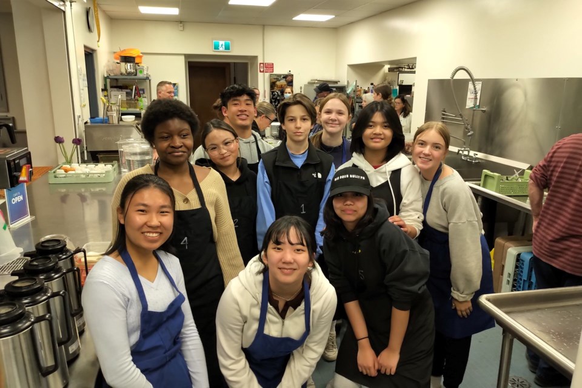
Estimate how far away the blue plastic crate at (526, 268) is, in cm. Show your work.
Endpoints: (525, 252), (525, 290)
Physical size: about 25.1 cm
Size in pixels = 290 - 252 = 38 px
Focal length: about 400 px
Distance from the camera = focal length * physical size / size in pixels = 400 * 25.1 / 38 = 264.2 cm
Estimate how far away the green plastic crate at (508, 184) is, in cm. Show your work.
Endpoints: (480, 182), (528, 182)
Physical size: about 34.6 cm
Size in pixels = 528 - 480 = 48 px
Distance from the camera = focal length * physical size / size in pixels = 400 * 34.6 / 48 = 288.3 cm
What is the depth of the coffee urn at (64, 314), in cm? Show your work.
Endpoints: (23, 264), (79, 351)
Physical size: about 29.5 cm
Size in pixels = sqrt((79 - 23)^2 + (351 - 264)^2) = 103 px
Distance from the camera = focal length * physical size / size in pixels = 400 * 29.5 / 103 = 114.6 cm
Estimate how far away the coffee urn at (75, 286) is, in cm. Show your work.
Endpoints: (35, 244), (83, 327)
Physical size: about 30.1 cm
Size in pixels = sqrt((83 - 35)^2 + (327 - 244)^2) = 96 px
Distance from the camera = focal length * physical size / size in pixels = 400 * 30.1 / 96 = 125.4 cm
